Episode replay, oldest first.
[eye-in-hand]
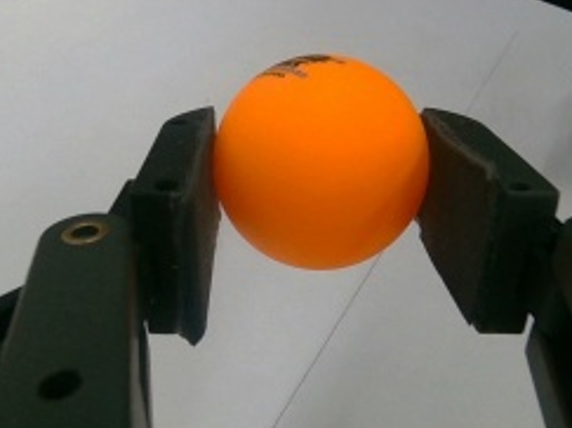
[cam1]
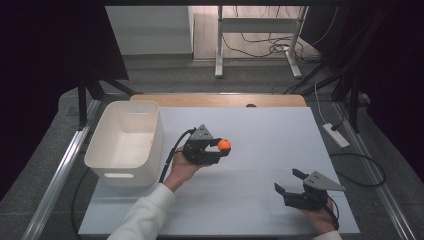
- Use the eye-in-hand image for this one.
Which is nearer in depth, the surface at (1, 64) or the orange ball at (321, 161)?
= orange ball at (321, 161)
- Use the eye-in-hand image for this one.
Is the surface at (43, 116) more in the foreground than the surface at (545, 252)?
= Nope
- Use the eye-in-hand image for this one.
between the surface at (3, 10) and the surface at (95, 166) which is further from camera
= surface at (3, 10)
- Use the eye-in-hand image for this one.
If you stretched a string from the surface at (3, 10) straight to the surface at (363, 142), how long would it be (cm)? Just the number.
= 34.1
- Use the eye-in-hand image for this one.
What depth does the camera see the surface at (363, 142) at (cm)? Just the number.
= 7.7
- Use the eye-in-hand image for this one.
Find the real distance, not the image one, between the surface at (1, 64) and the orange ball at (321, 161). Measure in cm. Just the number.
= 29.1
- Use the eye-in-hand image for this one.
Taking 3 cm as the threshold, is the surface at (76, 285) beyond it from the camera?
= Yep
